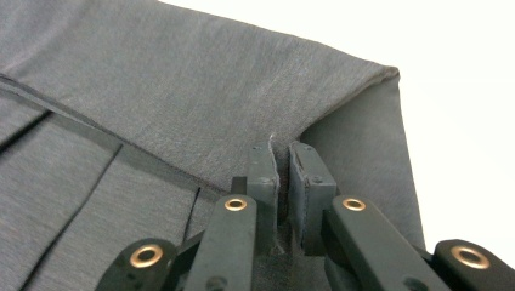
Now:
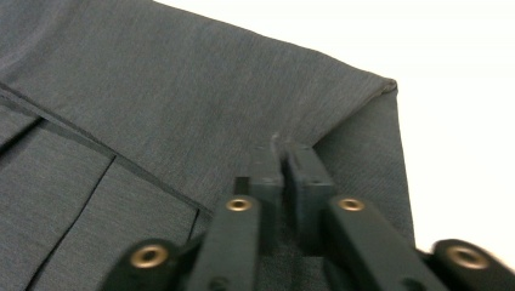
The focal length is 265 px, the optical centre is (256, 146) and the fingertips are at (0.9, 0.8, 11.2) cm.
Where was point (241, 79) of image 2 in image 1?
[244, 67]
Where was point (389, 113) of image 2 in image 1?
[390, 99]
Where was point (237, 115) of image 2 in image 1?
[242, 100]
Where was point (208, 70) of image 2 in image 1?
[212, 60]
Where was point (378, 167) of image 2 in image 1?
[380, 151]
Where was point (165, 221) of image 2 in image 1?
[168, 200]
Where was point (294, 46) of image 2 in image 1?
[294, 37]
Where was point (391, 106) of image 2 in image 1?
[393, 92]
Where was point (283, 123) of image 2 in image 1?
[282, 108]
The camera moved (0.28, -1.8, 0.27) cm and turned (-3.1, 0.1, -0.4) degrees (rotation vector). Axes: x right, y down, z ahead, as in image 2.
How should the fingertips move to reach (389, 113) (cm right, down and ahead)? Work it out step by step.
Match in image 1: (390, 99)
Lens distortion: small
Without the rotation = (390, 99) rotated by (3.1, -0.1, 0.4) degrees = (391, 85)
Disparity in y = 85 - 113 = -28 px
Pixels from centre = 85 - 146 = -61 px
Depth = (focal length × move down - pixels from centre × move ahead) / disparity = (265 × (-1.8) - (-61) × 0.27) / (-28) = (-477 - (-16.47)) / (-28) = -460.53 / (-28) = 16.4 cm
Right of the camera = (x - centre x) × depth / focal length = (389 - 256) × 16.4 / 265 = 8.2 cm
Down from the camera = (y - centre y) × depth / focal length = (113 - 146) × 16.4 / 265 = -2.0 cm
Offset = (right, down, depth) - fingertips = (8.2, -2.0, 16.4) - (0.9, 0.8, 11.2) = (7.3, -2.8, 5.2) cm
Between the fingers? no
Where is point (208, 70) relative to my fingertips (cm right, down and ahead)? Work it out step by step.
Match in image 1: (212, 60)
Lens distortion: small
Without the rotation = (212, 60) rotated by (3.1, -0.1, 0.4) degrees = (211, 44)
Disparity in y = 44 - 70 = -26 px
Pixels from centre = 44 - 146 = -102 px
Depth = (focal length × move down - pixels from centre × move ahead) / disparity = (265 × (-1.8) - (-102) × 0.27) / (-26) = (-477 - (-27.54)) / (-26) = -449.46 / (-26) = 17.3 cm
Right of the camera = (x - centre x) × depth / focal length = (208 - 256) × 17.3 / 265 = -3.1 cm
Down from the camera = (y - centre y) × depth / focal length = (70 - 146) × 17.3 / 265 = -5.0 cm
Offset = (right, down, depth) - fingertips = (-3.1, -5.0, 17.3) - (0.9, 0.8, 11.2) = (-4.0, -5.8, 6.1) cm
Between the fingers? no
